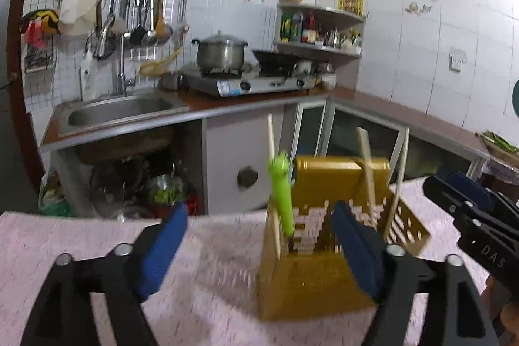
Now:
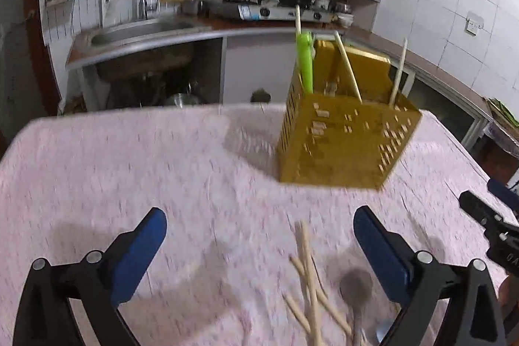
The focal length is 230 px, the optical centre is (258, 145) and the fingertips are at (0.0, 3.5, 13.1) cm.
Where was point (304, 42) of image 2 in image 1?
[279, 172]
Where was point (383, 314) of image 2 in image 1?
out of view
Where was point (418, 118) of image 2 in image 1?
[428, 235]
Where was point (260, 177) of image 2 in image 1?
[238, 317]
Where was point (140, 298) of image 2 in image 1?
out of view
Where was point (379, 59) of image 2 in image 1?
[376, 167]
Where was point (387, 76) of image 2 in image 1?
[386, 185]
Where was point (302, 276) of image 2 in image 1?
out of view
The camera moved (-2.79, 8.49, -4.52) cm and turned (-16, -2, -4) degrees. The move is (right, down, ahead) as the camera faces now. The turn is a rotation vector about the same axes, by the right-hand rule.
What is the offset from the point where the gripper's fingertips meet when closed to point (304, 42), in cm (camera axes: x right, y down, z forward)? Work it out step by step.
Same point in image 1: (279, 172)
Lens distortion: too large to triangulate
Depth: about 23.5 cm
Right of the camera: about 5.2 cm
Down from the camera: about -11.6 cm
From the fingertips = (right, down, depth) - fingertips = (5.2, -11.6, 23.5) - (0.0, 3.5, 13.1) = (5.2, -15.1, 10.4) cm
Between the fingers? no
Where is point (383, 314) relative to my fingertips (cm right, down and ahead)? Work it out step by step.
Same point in image 1: out of view, so can't triangulate
Depth: about 16.0 cm
Right of the camera: about 12.8 cm
Down from the camera: about 17.3 cm
From the fingertips = (right, down, depth) - fingertips = (12.8, 17.3, 16.0) - (0.0, 3.5, 13.1) = (12.8, 13.8, 2.9) cm
Between the fingers? no
